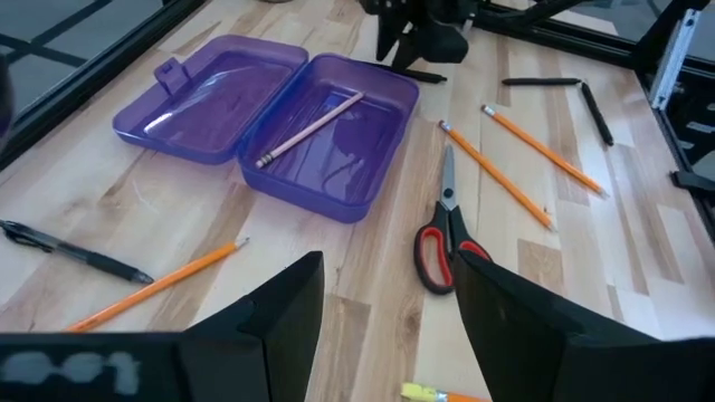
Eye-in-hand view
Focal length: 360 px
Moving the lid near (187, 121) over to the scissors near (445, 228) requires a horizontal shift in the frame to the right.
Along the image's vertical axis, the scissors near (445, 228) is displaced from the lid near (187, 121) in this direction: down.
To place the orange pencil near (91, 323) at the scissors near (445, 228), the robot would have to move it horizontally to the right in the image.
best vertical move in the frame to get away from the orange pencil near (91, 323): up
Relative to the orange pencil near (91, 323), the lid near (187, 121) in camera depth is farther.
